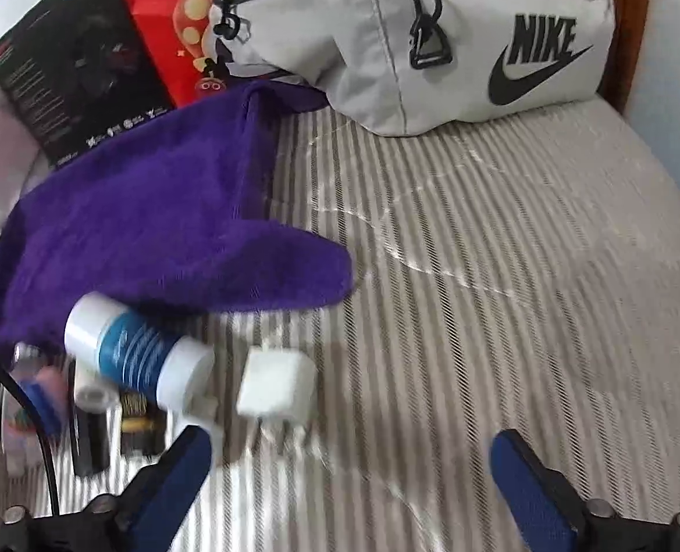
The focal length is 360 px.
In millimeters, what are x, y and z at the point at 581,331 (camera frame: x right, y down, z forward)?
(125, 24, 153)

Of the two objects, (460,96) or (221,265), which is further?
(460,96)

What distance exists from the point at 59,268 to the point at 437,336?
12.35 inches

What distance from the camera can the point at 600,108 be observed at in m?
0.272

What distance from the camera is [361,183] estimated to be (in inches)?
9.21

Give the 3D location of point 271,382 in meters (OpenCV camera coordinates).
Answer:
(-0.029, 0.044, 0.141)

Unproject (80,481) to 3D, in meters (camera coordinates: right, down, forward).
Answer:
(-0.159, 0.114, 0.145)

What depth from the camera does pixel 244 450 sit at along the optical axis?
5.80 inches

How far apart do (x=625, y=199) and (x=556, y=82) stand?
0.117 m

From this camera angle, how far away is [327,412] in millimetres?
152

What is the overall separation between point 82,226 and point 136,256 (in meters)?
0.114

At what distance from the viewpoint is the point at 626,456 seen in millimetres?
113

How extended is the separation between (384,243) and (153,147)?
9.88 inches

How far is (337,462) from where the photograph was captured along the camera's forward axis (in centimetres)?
13.9

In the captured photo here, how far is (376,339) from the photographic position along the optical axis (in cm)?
16.9

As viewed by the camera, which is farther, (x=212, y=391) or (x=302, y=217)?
(x=302, y=217)

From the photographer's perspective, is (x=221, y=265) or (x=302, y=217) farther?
(x=302, y=217)

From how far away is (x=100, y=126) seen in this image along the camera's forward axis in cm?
34.8

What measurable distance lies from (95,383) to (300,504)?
0.410 feet

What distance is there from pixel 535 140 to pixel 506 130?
0.082 ft

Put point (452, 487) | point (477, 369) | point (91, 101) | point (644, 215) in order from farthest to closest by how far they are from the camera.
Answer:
point (91, 101)
point (644, 215)
point (477, 369)
point (452, 487)

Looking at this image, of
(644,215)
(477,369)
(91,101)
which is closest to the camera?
(477,369)

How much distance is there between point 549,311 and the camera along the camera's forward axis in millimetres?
162
